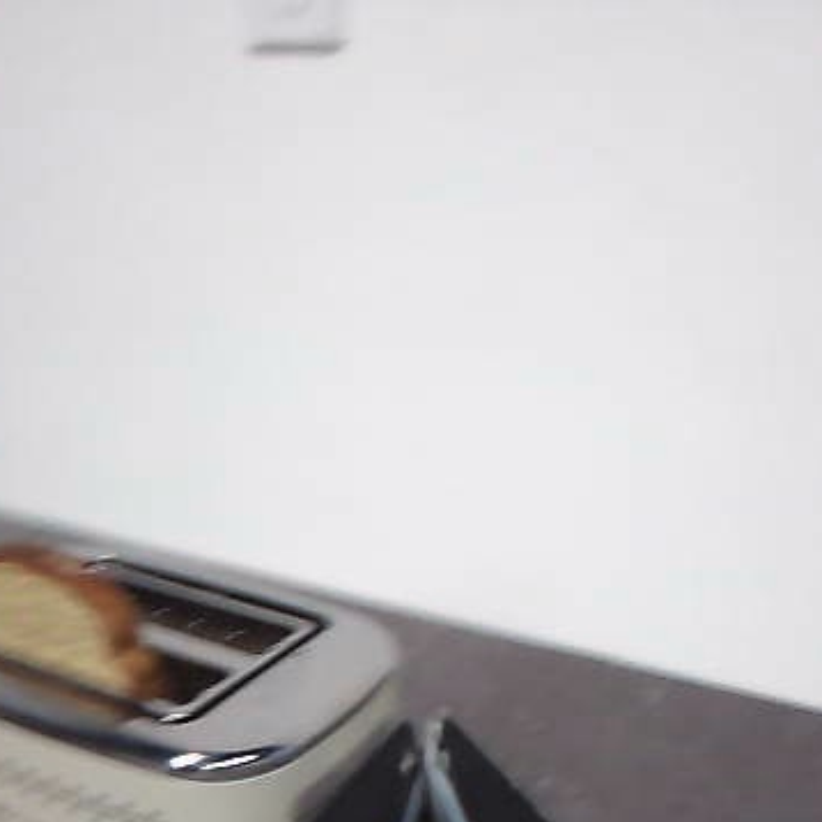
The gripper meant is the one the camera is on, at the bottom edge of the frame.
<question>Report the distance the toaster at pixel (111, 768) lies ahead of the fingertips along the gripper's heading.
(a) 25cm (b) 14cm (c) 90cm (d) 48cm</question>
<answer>(a)</answer>
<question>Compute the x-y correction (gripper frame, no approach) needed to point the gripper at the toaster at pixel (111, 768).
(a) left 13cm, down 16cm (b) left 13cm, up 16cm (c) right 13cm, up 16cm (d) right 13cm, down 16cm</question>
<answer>(a)</answer>
